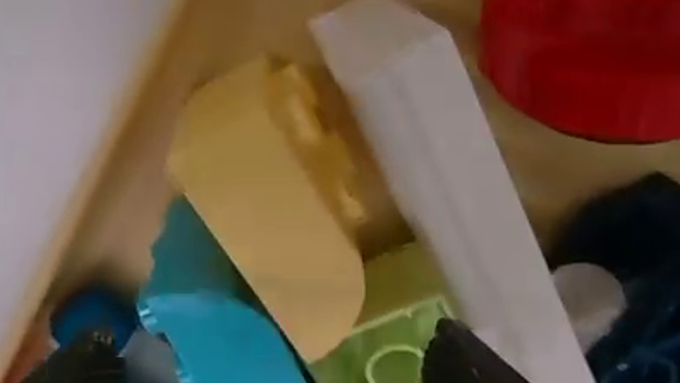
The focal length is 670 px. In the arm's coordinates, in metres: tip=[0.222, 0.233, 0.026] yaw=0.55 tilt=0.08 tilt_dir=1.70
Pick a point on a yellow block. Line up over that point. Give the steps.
Yellow block: at (256, 210)
Going straight down, the gripper lands at: (266, 274)
Offset right in the image: about -0.002 m
Offset up in the image: about 0.013 m
Image right, in the arm's axes = (cos(yaw), sin(yaw)) = (cos(0.55), sin(0.55)) = (0.853, 0.523)
Image up, in the arm's axes = (-sin(yaw), cos(yaw)) = (-0.523, 0.853)
Move = offset right * image right + offset up * image up = -0.002 * (0.853, 0.523) + 0.013 * (-0.523, 0.853) = (-0.009, 0.010) m
New position = tip + move = (0.222, 0.233) + (-0.009, 0.010) = (0.213, 0.243) m
Length of the move = sqrt((-0.009)^2 + 0.010^2) = 0.013 m
Lined up before moving (within 0.02 m)? 0.013 < 0.02, so yes
